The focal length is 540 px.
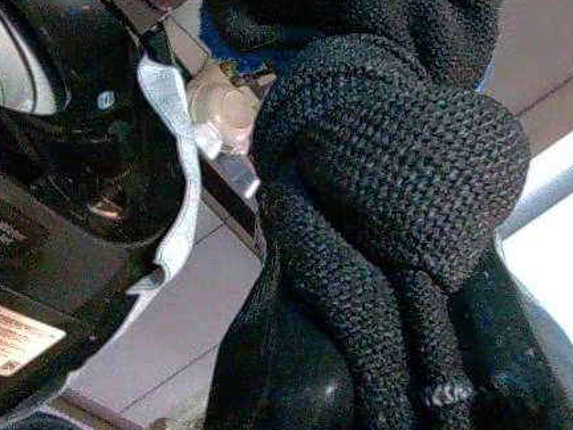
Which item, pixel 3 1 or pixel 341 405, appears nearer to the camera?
pixel 341 405

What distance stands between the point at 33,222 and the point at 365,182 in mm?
270

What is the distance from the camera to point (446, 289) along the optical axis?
0.206 ft

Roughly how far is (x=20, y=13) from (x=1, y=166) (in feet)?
1.228

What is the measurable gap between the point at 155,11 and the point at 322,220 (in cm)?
57.4

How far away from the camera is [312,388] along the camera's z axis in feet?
0.186

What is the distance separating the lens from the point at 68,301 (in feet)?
1.102

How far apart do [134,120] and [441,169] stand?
419mm

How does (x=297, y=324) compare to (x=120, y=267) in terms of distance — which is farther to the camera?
(x=120, y=267)

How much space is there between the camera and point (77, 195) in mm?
326

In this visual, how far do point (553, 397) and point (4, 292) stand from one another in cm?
31.3

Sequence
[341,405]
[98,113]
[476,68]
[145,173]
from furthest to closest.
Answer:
[98,113]
[145,173]
[476,68]
[341,405]

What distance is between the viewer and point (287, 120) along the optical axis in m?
0.073

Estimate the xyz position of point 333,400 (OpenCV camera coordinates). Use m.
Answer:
(0.005, 0.019, 0.057)

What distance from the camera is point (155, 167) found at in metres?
0.398

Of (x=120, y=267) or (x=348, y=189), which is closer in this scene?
(x=348, y=189)

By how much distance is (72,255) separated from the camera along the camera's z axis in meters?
0.315

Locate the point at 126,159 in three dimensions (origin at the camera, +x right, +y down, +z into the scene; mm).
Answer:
(-116, -41, 398)

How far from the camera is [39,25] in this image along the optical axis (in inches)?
22.12

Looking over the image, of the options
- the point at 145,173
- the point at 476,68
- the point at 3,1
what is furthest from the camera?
the point at 3,1

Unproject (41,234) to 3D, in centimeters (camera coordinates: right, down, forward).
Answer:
(-13.1, 1.0, 29.8)

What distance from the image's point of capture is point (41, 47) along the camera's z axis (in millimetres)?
570
